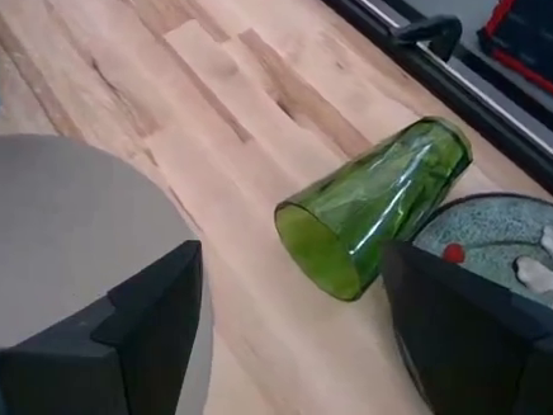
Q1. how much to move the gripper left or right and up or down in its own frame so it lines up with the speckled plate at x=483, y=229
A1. 0.180 meters to the right; 0.099 meters down

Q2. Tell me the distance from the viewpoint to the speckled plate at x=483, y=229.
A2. 0.352 meters

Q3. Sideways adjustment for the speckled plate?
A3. 0.180 meters to the right

